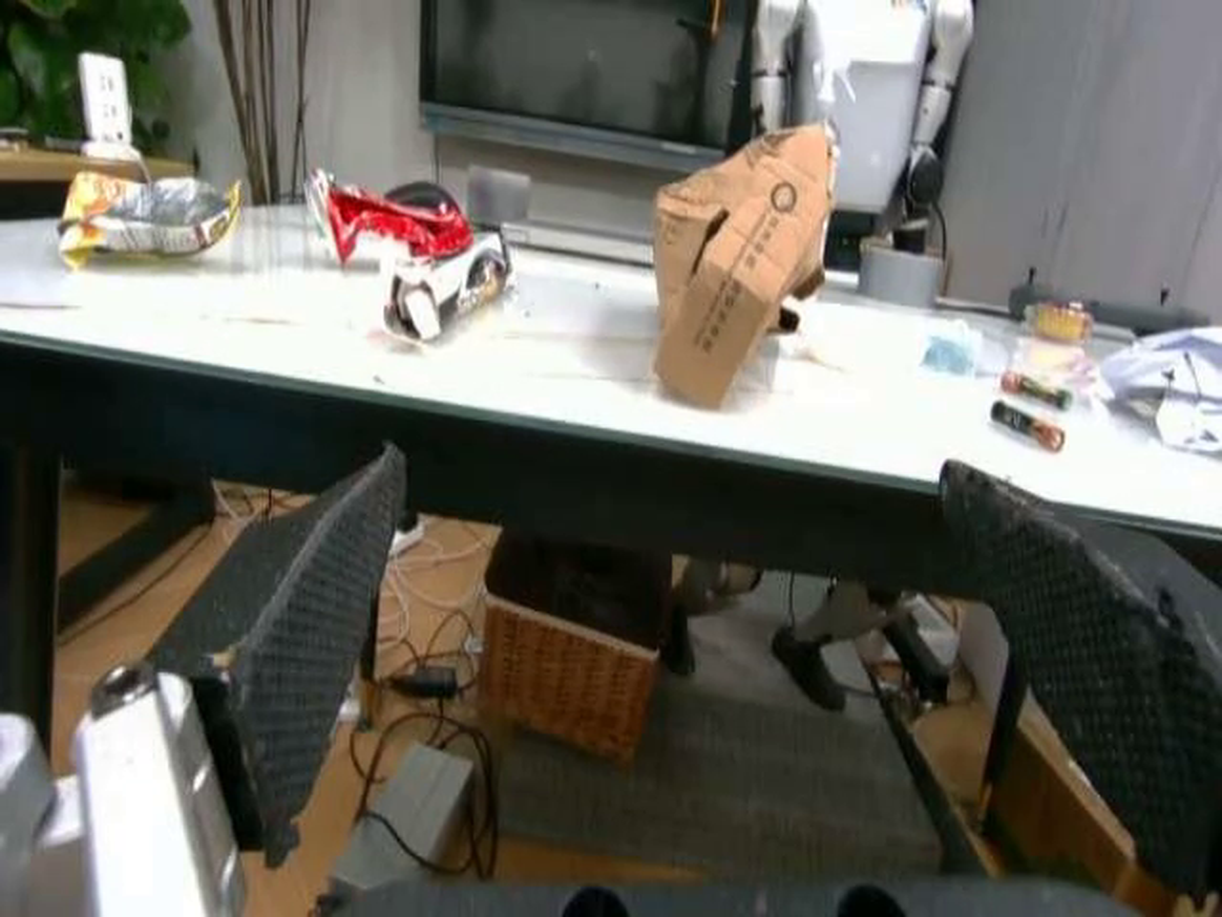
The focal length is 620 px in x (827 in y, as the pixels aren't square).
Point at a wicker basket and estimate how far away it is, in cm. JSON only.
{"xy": [575, 682], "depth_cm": 107.1}
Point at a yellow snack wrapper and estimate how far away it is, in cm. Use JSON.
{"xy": [172, 218], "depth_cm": 39.1}
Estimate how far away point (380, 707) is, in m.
1.290
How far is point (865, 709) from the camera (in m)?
1.307
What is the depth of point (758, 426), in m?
0.286
